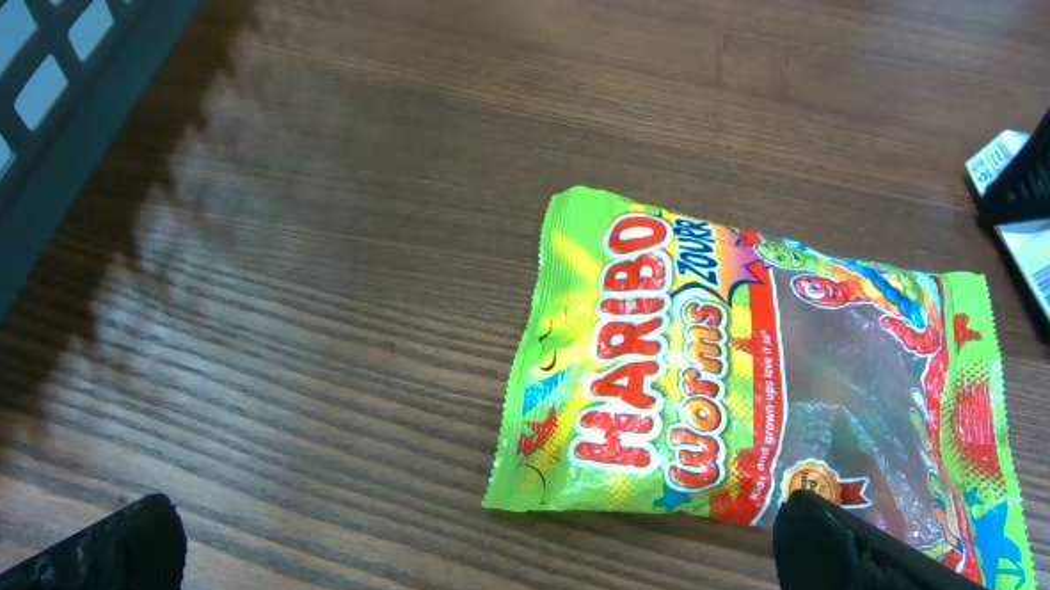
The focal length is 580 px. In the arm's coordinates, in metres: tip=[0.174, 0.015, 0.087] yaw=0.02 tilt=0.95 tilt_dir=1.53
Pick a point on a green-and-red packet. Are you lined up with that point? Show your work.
Green-and-red packet: pixel (748, 366)
Where the gripper would land if lowered straight down: (453, 574)
Offset right in the image: about 0.091 m
Offset up in the image: about 0.059 m
Image right, in the arm's axes = (cos(yaw), sin(yaw)) = (cos(0.02), sin(0.02)) = (1.000, 0.020)
Image up, in the arm's axes = (-sin(yaw), cos(yaw)) = (-0.020, 1.000)
Move = offset right * image right + offset up * image up = 0.091 * (1.000, 0.020) + 0.059 * (-0.020, 1.000) = (0.090, 0.061) m
Target = tip + move = (0.174, 0.015) + (0.090, 0.061) = (0.264, 0.076) m
Distance to move = sqrt(0.090^2 + 0.061^2) = 0.109 m
Lined up (within 0.02 m)? 0.109 >= 0.02, so no
